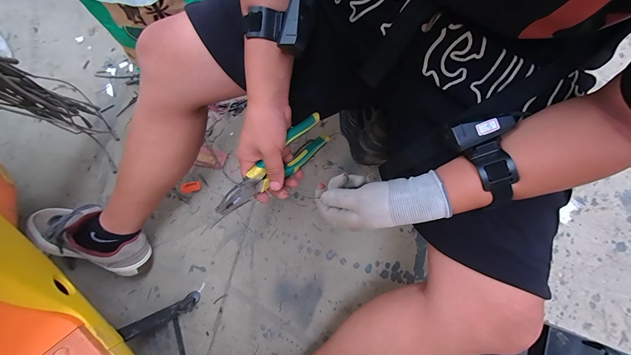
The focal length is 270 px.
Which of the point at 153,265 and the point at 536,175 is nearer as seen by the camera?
the point at 536,175

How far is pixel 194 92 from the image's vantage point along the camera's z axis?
16.93 inches

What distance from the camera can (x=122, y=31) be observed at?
21.13 inches

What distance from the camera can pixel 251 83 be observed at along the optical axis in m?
0.355

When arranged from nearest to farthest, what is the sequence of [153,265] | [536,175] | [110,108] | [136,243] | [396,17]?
1. [536,175]
2. [396,17]
3. [136,243]
4. [153,265]
5. [110,108]

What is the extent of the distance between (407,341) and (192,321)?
488mm

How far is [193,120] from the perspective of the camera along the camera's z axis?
481mm

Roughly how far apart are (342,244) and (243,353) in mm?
329

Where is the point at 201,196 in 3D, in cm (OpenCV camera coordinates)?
(-28.5, 4.8, 68.7)

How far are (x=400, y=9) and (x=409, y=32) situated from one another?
0.089 ft

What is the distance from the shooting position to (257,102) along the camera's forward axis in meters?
0.352

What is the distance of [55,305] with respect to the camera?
16.21 inches

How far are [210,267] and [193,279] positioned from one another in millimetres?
46

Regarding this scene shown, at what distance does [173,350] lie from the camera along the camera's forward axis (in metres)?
0.597

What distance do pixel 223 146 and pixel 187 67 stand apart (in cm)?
32.3

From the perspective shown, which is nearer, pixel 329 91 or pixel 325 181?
pixel 329 91

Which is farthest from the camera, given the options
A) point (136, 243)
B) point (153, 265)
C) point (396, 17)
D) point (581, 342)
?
point (153, 265)

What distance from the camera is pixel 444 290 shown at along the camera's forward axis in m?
0.374

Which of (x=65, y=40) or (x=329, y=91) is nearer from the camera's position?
(x=329, y=91)

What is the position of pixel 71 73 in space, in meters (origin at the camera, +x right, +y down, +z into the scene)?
(-0.661, -0.281, 0.744)

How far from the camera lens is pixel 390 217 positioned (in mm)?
333

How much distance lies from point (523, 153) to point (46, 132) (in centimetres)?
103.4

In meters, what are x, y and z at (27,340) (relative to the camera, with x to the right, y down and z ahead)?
(-0.394, 0.222, 0.375)
